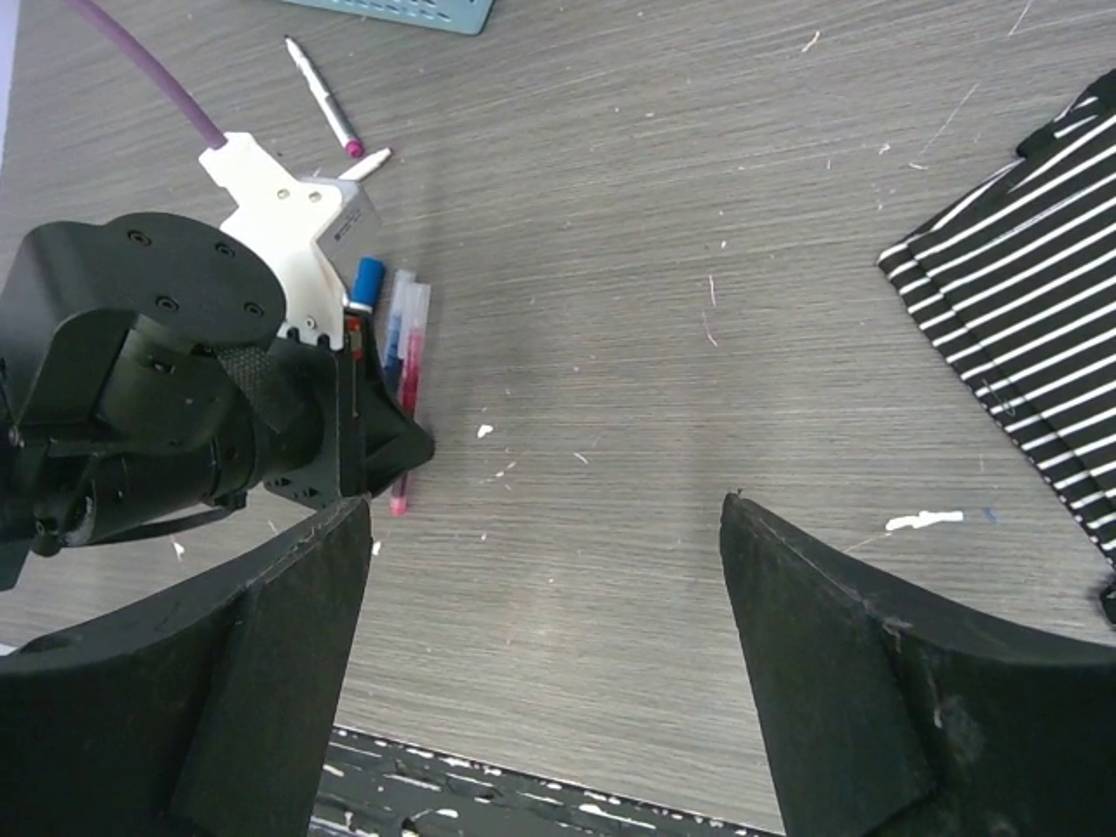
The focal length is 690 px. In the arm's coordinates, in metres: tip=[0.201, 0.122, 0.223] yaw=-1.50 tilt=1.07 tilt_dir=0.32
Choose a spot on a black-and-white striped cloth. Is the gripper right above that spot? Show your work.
Black-and-white striped cloth: at (1005, 278)
Going straight down, the gripper lands at: (727, 515)
Error right in the picture ≈ 0.127 m
Error up in the picture ≈ 0.102 m
Picture right, in the arm's axes = (cos(yaw), sin(yaw)) = (cos(-1.50), sin(-1.50)) = (0.071, -0.997)
Picture up, in the arm's axes = (-sin(yaw), cos(yaw)) = (0.997, 0.071)
Move = error right * picture right + error up * picture up = 0.127 * (0.071, -0.997) + 0.102 * (0.997, 0.071) = (0.111, -0.119) m
Goal = tip + move = (0.201, 0.122) + (0.111, -0.119) = (0.312, 0.003) m
Distance to move = sqrt(0.111^2 + (-0.119)^2) = 0.163 m
Lined up (within 0.02 m)? 0.163 >= 0.02, so no
